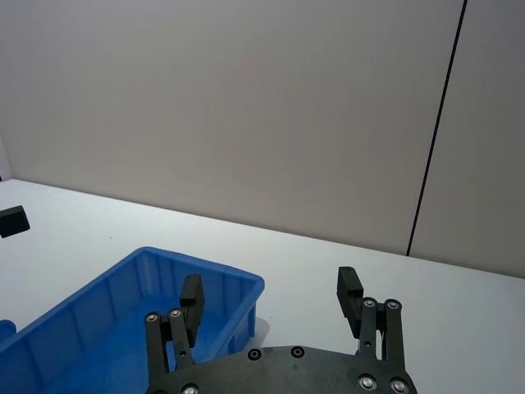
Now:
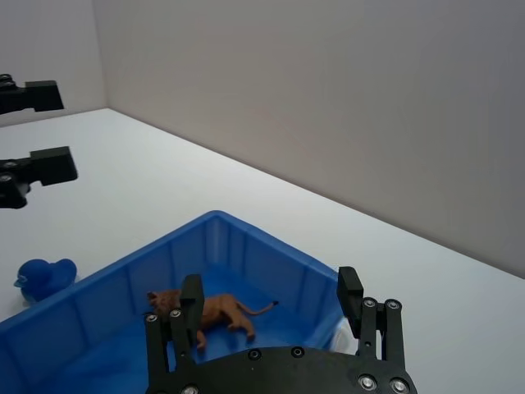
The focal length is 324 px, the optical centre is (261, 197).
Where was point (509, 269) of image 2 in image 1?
[381, 250]
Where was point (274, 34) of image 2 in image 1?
[170, 97]
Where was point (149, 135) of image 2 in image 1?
[64, 197]
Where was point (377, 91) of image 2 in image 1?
[260, 133]
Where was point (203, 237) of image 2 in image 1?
[136, 272]
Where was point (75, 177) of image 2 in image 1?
[28, 228]
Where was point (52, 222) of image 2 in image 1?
out of view
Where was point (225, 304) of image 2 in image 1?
hidden
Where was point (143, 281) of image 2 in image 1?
[88, 318]
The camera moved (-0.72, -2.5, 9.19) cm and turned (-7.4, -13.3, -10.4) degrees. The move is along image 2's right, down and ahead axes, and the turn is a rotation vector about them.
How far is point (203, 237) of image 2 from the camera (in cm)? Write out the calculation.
In image 1: (136, 272)
Lens distortion: small
Corrected for the turn = (136, 272) rotated by (7.4, 13.3, 10.4) degrees = (211, 211)
Shift in y = 211 - 237 = -26 px
Pixels from centre = 211 - 197 = 14 px
Depth = (focal length · move down - pixels from centre · move ahead) / shift = (324 · (-2.5) - 14 · 9.19) / (-26) = (-810 - 128.66) / (-26) = -938.66 / (-26) = 36.1 cm
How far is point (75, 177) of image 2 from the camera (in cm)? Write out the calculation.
In image 1: (28, 228)
Lens distortion: small
Corrected for the turn = (28, 228) rotated by (7.4, 13.3, 10.4) degrees = (129, 154)
Shift in x = 129 - 75 = 54 px
Pixels from centre = 129 - 261 = -132 px
Depth = (focal length · move right - pixels from centre · move ahead) / shift = (324 · (-0.72) - (-132) · 9.19) / 54 = (-233.28 - (-1213.08)) / 54 = 979.8 / 54 = 18.1 cm
